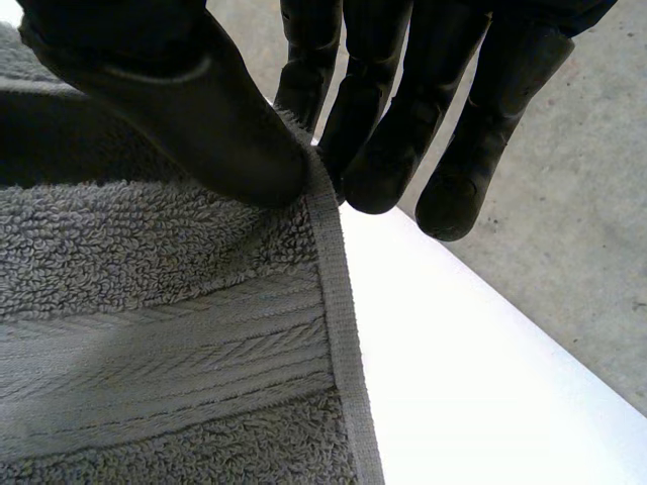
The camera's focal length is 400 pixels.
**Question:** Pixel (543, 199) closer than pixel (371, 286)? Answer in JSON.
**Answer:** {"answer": false}

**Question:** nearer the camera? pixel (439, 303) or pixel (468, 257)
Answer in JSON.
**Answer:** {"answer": "pixel (439, 303)"}

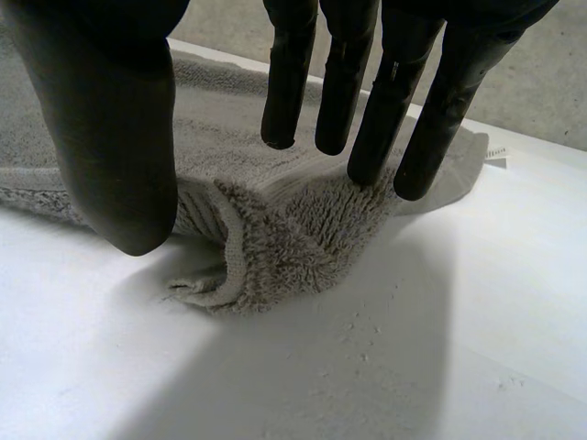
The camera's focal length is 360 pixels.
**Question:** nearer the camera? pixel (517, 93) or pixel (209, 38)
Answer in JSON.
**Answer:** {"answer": "pixel (517, 93)"}

